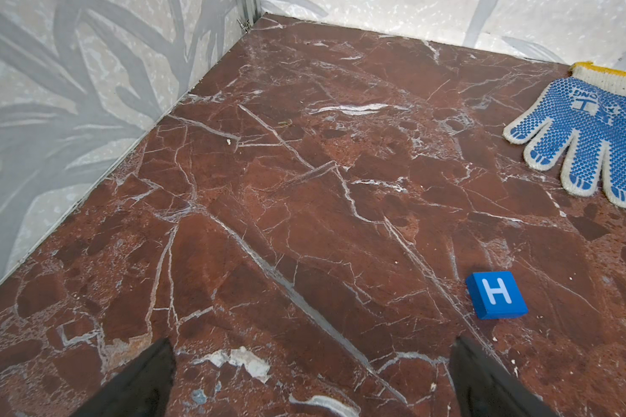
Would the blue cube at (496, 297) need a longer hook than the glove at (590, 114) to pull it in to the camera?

no

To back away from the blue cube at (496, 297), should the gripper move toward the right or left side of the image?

left

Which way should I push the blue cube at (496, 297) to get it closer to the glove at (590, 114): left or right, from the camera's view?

right

